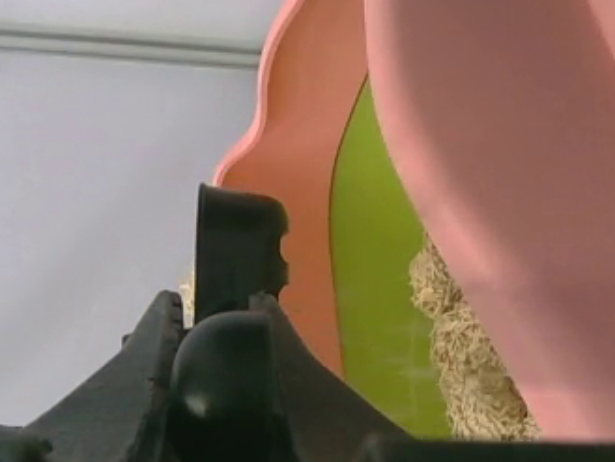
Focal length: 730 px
[INFO] point (449, 36) z distance from camera: 0.212m
[INFO] point (111, 260) z distance from camera: 0.866m
[INFO] point (531, 49) z distance from camera: 0.212m
[INFO] point (326, 212) z distance from camera: 0.466m
[INFO] point (522, 320) z distance from camera: 0.175m
[INFO] point (6, 232) z distance from camera: 0.837m
[INFO] point (307, 332) distance to camera: 0.426m
[INFO] estimated 3D distance, point (449, 36) to point (111, 260): 0.717m
